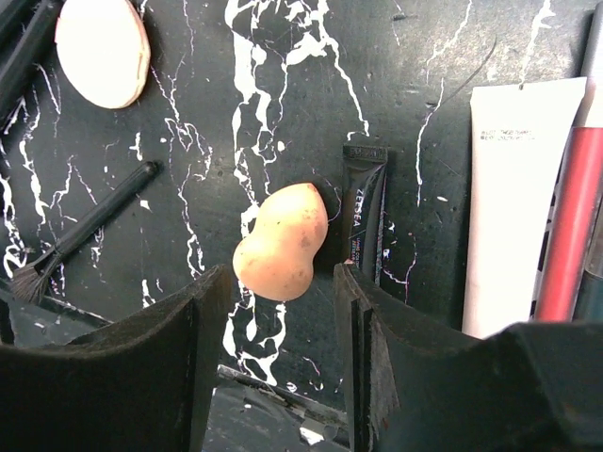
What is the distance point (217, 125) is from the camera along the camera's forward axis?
0.192m

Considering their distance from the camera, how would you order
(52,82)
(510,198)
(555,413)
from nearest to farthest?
1. (555,413)
2. (510,198)
3. (52,82)

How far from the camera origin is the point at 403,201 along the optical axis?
0.552 feet

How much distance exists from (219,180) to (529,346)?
7.17 inches

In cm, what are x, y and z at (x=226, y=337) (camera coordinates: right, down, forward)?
(-4.7, 6.8, 23.1)

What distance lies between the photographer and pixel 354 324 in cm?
11.1

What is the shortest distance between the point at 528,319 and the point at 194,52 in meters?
0.197

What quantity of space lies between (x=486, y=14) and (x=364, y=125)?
0.199ft

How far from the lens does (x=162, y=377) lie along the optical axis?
0.250 ft

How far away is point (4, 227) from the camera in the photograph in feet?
0.929

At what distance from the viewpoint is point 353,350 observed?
11.4 cm

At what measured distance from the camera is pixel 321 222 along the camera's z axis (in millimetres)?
166

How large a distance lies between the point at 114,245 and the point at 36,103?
10.2cm

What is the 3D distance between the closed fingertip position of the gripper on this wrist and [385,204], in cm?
5.9

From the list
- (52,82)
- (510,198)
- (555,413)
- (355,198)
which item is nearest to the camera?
(555,413)

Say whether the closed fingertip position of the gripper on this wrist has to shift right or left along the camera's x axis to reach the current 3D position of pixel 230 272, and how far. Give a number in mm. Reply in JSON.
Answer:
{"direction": "left", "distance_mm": 34}

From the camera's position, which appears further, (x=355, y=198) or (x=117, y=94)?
(x=117, y=94)

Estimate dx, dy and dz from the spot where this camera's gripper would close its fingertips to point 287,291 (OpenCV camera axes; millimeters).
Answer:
(2, 11, 19)

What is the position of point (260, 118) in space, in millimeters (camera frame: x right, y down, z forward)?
(-21, -55, 182)

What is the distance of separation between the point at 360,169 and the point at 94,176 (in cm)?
17.4

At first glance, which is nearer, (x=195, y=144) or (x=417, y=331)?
(x=417, y=331)

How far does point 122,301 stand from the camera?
25.7 centimetres

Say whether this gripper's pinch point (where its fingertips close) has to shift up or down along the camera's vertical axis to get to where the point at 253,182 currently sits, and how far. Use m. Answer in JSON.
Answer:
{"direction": "up", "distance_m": 0.041}

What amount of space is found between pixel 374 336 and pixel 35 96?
0.261m

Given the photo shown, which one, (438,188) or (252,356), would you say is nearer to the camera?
(438,188)

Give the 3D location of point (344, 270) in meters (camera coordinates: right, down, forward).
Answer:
(0.015, 0.015, 0.134)

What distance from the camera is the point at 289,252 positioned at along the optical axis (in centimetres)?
16.3
